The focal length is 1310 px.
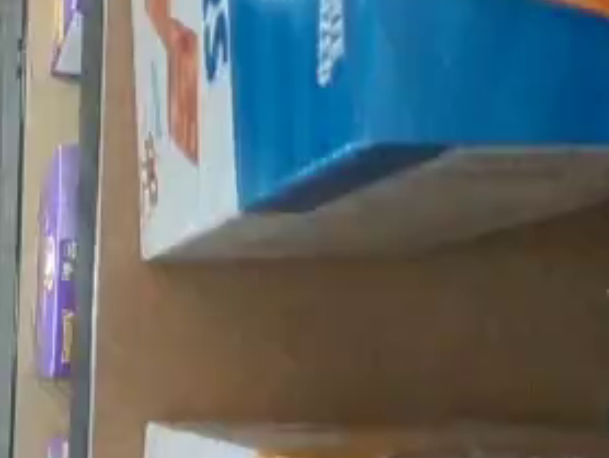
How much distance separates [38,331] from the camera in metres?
0.875

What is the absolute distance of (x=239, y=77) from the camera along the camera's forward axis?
8.59 inches

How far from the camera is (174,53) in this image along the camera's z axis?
0.282m

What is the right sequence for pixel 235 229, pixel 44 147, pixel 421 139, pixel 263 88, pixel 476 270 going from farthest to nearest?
1. pixel 44 147
2. pixel 476 270
3. pixel 235 229
4. pixel 263 88
5. pixel 421 139

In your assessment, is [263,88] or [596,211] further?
[596,211]

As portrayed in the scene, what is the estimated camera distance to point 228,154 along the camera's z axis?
0.228 m

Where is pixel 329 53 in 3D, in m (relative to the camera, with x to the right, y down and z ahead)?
(0.003, -0.022, 0.166)

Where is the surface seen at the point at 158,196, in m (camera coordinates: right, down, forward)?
(-0.034, -0.008, 0.316)

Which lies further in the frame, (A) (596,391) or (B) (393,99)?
(A) (596,391)

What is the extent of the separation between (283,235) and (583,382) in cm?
14.0

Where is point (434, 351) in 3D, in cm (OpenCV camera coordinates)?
(3.6, 3.4, 36.7)

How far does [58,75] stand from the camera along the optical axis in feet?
3.283

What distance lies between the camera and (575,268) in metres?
0.380

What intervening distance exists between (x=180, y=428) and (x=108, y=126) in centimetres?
8.8

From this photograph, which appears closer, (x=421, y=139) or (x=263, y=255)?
(x=421, y=139)

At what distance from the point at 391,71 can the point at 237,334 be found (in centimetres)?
21.4

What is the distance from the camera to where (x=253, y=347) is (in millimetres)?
354

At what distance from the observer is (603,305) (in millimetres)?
381

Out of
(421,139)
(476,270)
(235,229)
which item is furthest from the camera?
(476,270)

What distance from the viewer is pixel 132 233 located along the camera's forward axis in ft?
1.152

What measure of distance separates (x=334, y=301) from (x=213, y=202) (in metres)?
0.121

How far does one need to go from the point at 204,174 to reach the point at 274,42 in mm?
62

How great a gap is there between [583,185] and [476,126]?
58mm
